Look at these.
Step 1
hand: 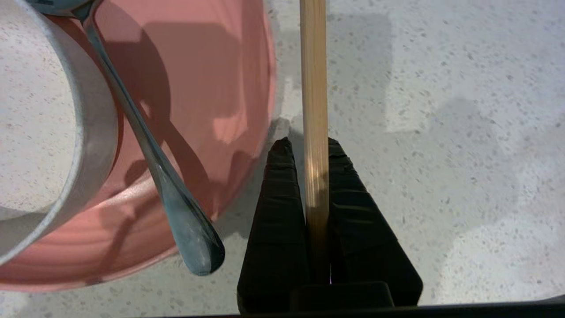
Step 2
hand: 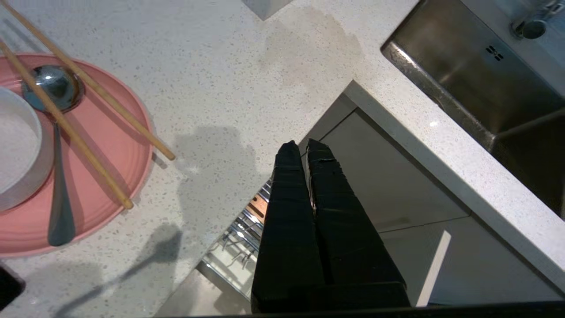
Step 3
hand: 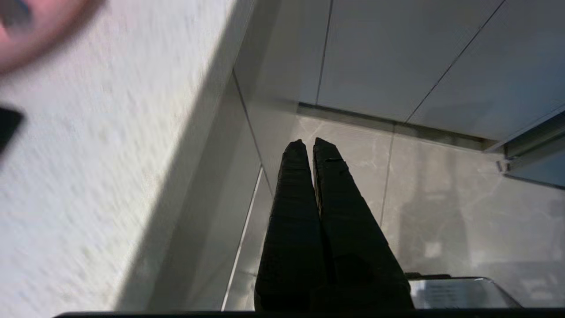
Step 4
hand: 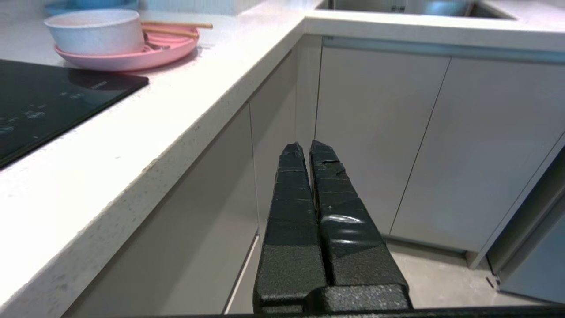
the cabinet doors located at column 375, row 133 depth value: 850 millimeters
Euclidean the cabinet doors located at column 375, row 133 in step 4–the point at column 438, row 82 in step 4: 211 millimeters
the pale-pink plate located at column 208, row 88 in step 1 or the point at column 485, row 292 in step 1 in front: The pale-pink plate located at column 208, row 88 in step 1
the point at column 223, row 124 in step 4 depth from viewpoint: 341 millimeters
